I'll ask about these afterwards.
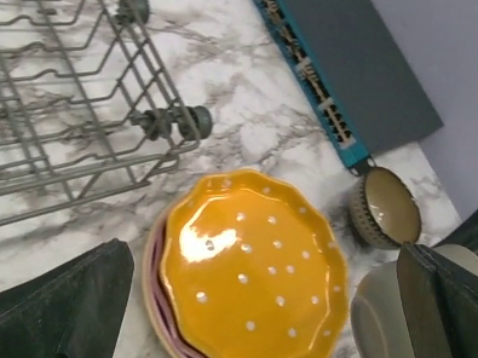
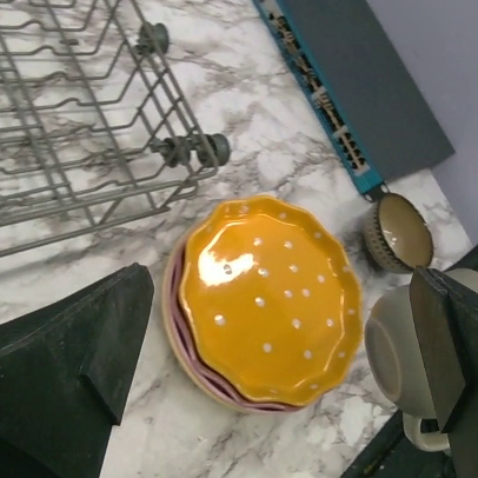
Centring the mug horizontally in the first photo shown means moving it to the left.
